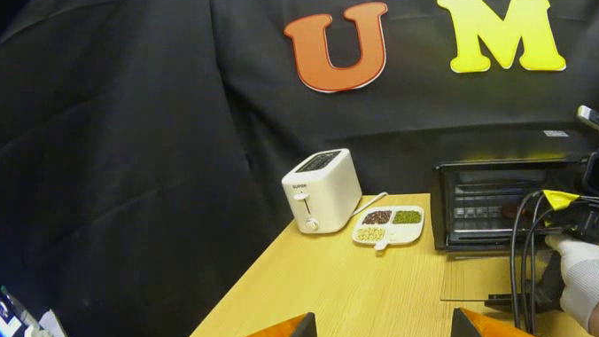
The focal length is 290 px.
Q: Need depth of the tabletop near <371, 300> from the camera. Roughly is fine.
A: roughly 384 millimetres
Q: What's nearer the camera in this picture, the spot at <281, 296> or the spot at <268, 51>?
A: the spot at <281, 296>
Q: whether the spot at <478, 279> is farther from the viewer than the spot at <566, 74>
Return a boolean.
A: false
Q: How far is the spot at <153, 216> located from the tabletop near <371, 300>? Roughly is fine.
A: roughly 587 millimetres
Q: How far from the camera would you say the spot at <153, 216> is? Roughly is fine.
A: roughly 673 millimetres
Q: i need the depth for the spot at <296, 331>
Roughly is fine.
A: roughly 118 millimetres
